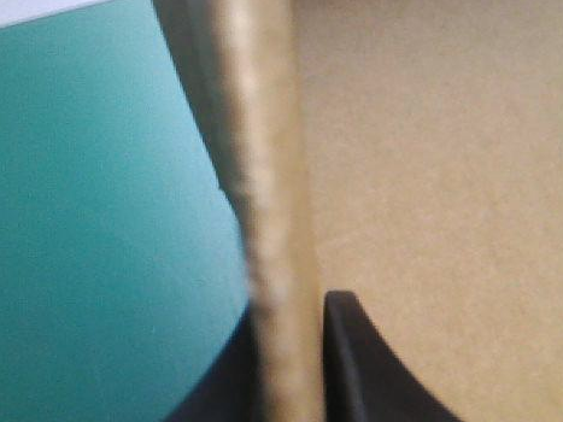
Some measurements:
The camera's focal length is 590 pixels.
<question>The spot at (244, 387) is how far from the spot at (217, 271)?
Options: 32.3cm | 7.4cm | 15.5cm</question>
<answer>32.3cm</answer>
<question>Which of these is closer to the viewer: the spot at (94, 297) or the spot at (387, 400)?
Options: the spot at (94, 297) | the spot at (387, 400)</question>
<answer>the spot at (387, 400)</answer>
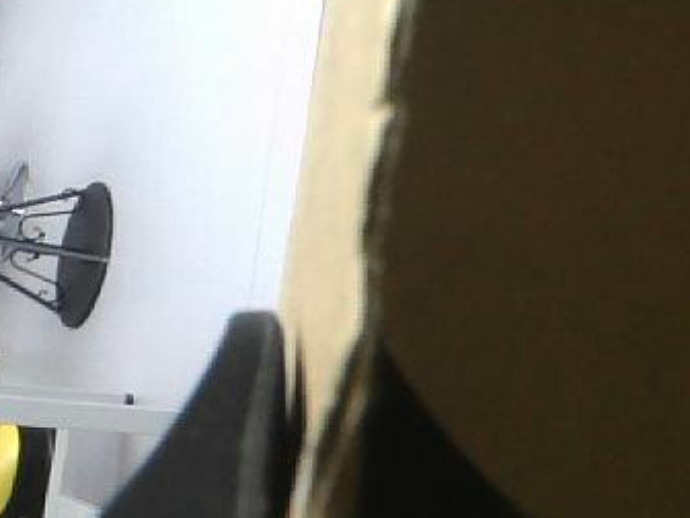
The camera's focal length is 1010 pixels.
<question>The spot at (159, 149) is how far from the spot at (272, 91)?
Options: 56.3cm | 13.9cm | 6.9cm | 28.0cm</question>
<answer>56.3cm</answer>
<question>Which of these is closer to the viewer: the spot at (159, 149) or the spot at (272, 91)?
Options: the spot at (159, 149) | the spot at (272, 91)</question>
<answer>the spot at (272, 91)</answer>
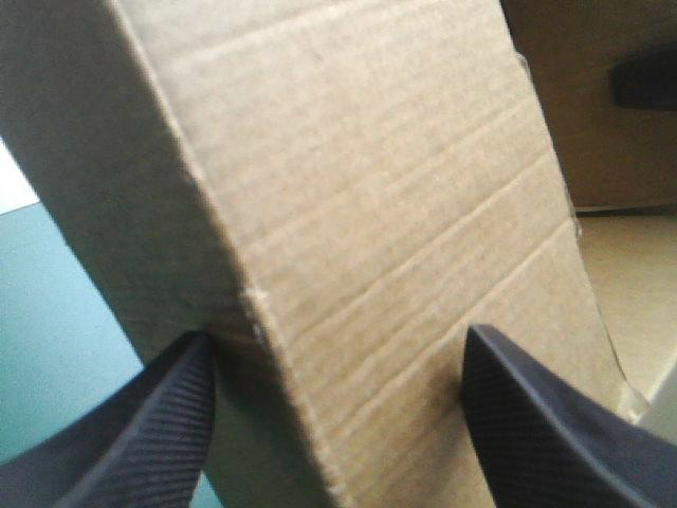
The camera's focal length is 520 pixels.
<question>The spot at (412, 228) is how far from the spot at (520, 451)?
Options: 5.3cm | 10.4cm | 20.4cm</question>
<answer>5.3cm</answer>
<question>Which of these is closer to the viewer: the spot at (412, 228) or the spot at (537, 119)?
Options: the spot at (412, 228) | the spot at (537, 119)</question>
<answer>the spot at (412, 228)</answer>
